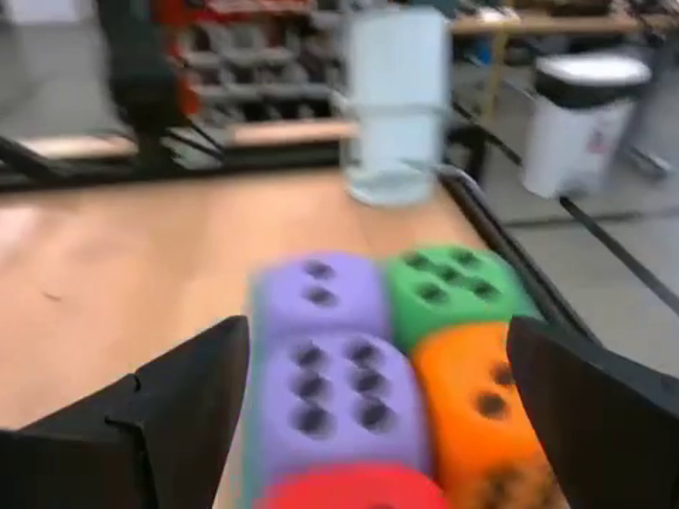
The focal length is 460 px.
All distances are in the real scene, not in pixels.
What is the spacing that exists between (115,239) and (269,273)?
10.42 inches

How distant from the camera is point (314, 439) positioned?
201mm

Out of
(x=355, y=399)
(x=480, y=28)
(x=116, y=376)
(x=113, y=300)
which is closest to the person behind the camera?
(x=355, y=399)

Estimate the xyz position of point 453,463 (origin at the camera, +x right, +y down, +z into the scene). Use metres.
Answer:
(0.052, 0.095, 0.207)

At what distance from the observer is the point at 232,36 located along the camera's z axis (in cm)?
202.6

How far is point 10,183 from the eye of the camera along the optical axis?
1.860 feet

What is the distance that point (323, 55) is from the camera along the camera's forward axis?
200.6 centimetres

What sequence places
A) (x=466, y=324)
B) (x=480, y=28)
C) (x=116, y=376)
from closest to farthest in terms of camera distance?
(x=466, y=324) < (x=116, y=376) < (x=480, y=28)

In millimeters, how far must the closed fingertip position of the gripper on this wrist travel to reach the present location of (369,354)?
135

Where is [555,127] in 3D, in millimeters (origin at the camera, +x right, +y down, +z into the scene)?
(940, -552, 2001)

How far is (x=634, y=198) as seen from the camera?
2187mm

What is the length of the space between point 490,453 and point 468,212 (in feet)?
1.115

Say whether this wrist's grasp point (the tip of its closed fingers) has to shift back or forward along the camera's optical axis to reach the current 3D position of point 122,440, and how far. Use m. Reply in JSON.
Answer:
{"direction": "back", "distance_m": 0.054}

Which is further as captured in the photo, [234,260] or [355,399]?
[234,260]

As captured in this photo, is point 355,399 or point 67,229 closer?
point 355,399

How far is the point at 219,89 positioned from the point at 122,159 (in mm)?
1642

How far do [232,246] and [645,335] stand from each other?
1.501m

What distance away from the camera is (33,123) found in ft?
9.336

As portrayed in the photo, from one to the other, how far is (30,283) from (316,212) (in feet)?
0.957

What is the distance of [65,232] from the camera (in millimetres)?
499

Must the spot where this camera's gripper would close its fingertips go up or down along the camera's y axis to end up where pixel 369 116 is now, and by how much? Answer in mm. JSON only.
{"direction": "up", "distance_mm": 163}

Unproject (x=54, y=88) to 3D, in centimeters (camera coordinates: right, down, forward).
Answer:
(-213.9, -124.7, 339.7)

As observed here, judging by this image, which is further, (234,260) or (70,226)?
(70,226)

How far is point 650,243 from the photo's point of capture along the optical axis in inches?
74.06

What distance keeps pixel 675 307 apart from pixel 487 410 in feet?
5.694

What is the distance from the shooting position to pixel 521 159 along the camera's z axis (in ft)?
8.309

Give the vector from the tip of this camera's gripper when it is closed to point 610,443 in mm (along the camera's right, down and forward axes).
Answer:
(33, 10, -37)
